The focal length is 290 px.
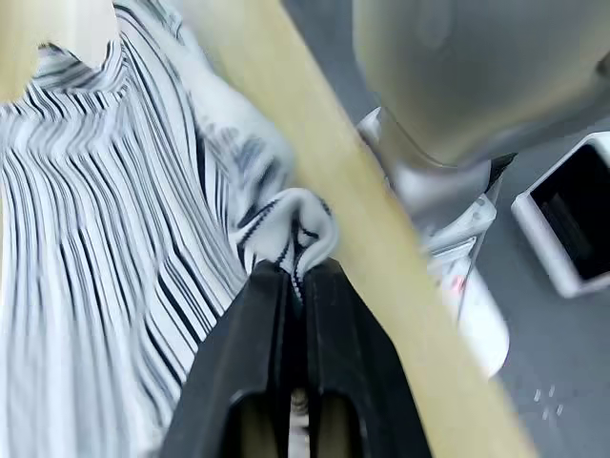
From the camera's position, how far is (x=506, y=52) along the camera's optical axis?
0.119 m

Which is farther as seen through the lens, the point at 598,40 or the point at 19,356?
the point at 19,356

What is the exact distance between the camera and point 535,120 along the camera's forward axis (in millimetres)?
136

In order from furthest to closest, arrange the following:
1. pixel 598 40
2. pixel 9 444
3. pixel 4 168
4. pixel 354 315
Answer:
pixel 4 168
pixel 9 444
pixel 598 40
pixel 354 315

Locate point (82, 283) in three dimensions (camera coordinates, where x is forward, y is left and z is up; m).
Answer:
(0.177, 0.138, -0.024)

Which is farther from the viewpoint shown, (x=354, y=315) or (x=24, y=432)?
(x=24, y=432)

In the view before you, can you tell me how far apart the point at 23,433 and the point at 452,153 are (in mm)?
291

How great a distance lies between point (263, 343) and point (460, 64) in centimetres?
15.2

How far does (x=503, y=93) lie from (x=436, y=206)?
0.383ft

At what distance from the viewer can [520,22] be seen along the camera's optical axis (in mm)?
109

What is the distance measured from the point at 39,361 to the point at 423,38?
10.70 inches

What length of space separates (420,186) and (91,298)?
9.19 inches

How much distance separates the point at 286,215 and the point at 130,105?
19.9cm

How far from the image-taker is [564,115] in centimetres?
13.0

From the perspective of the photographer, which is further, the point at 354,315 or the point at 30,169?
the point at 30,169

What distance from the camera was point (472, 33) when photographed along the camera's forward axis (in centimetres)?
12.3

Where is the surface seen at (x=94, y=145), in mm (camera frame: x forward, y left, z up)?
(209, 155, 72)

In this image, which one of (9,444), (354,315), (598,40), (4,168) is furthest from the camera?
(4,168)

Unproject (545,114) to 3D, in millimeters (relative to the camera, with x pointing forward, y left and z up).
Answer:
(132, -109, 60)

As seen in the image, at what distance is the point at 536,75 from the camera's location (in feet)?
0.388

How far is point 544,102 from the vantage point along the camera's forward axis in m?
0.126

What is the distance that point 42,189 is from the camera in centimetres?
20.0

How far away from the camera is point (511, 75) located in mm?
123
